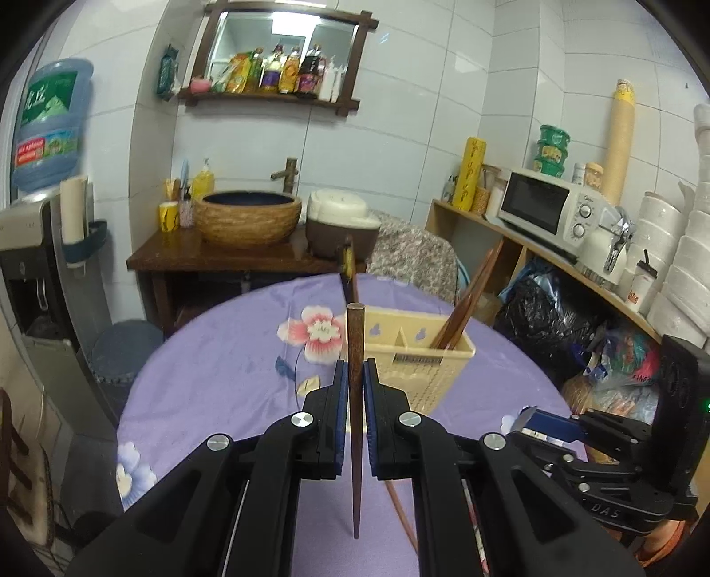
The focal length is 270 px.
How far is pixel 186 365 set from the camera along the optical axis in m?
0.358

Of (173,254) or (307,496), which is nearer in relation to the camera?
(307,496)

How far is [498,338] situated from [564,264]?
369 millimetres

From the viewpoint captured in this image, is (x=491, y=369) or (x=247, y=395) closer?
(x=247, y=395)

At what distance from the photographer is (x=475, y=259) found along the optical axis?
4.260 feet

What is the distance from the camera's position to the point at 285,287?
58.7cm

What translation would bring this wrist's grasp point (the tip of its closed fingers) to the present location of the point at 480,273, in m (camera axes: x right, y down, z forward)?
(0.150, -0.064, 0.173)

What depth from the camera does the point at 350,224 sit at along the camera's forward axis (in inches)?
29.98

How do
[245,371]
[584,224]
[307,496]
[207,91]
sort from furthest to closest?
[207,91]
[584,224]
[245,371]
[307,496]

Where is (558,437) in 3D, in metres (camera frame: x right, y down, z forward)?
(0.154, 0.106, 0.144)

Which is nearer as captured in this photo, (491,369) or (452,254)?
(491,369)

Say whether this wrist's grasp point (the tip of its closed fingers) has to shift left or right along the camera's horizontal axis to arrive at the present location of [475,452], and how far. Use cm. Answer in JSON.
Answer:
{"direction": "right", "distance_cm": 3.5}

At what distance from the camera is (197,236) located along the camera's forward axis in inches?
33.25

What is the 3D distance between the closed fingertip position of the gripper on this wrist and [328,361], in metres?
0.321

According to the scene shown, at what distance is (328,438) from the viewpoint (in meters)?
0.072

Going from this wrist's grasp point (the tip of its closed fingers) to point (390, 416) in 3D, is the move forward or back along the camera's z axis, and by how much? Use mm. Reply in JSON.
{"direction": "back", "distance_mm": 50}

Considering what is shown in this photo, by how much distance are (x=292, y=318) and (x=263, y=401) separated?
0.206 metres

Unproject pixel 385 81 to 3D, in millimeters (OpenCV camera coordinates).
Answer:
(137, -991, 950)

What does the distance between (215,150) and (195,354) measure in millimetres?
952

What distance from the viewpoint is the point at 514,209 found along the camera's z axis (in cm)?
94.4

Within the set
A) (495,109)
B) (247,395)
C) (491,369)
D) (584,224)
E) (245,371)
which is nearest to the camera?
(247,395)

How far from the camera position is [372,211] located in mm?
1210

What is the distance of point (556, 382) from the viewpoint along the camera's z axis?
0.696m

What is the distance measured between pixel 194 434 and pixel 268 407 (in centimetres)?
11.2

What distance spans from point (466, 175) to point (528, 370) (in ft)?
3.114

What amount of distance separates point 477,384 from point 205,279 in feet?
3.691

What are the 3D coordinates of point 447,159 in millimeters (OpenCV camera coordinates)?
(481, -722, 1235)
